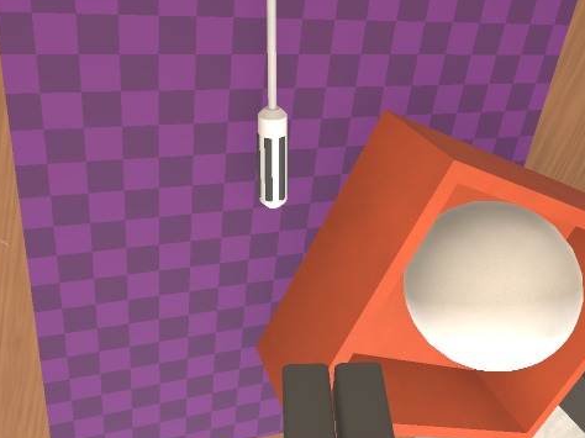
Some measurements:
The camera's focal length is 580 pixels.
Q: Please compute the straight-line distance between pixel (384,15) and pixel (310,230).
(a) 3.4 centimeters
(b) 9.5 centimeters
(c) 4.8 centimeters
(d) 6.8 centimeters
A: b
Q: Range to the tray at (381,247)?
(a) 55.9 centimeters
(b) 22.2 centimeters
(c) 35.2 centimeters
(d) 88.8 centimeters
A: b
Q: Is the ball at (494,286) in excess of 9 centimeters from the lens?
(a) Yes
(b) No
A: a
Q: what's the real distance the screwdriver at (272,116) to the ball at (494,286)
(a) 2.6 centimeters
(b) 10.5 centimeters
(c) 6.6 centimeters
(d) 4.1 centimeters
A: b
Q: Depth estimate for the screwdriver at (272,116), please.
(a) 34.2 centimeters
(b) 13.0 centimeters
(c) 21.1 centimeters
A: c
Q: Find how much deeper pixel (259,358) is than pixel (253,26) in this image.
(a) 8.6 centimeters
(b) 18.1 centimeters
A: a
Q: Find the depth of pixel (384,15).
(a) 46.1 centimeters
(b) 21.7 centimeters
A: b
